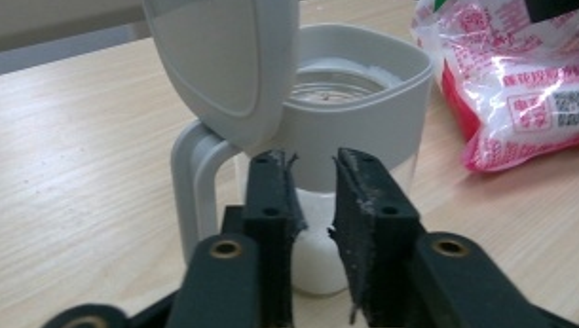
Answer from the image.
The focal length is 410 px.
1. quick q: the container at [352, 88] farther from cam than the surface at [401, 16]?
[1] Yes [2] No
2
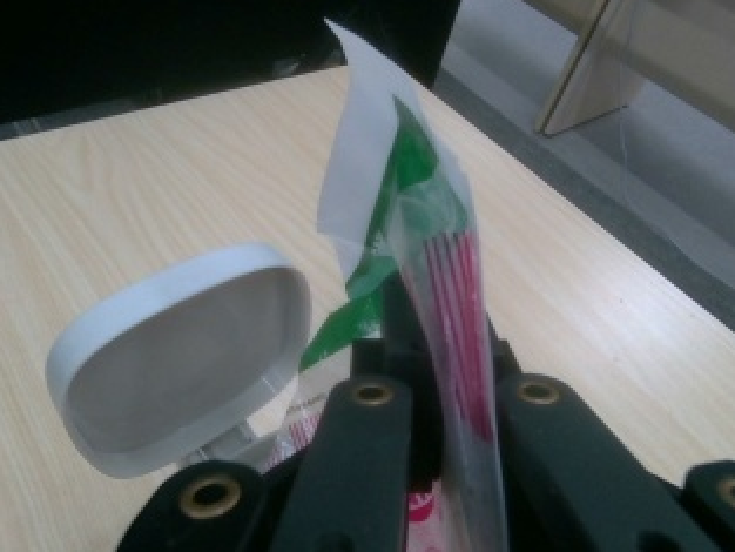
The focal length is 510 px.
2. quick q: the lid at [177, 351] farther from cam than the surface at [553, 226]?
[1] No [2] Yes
1
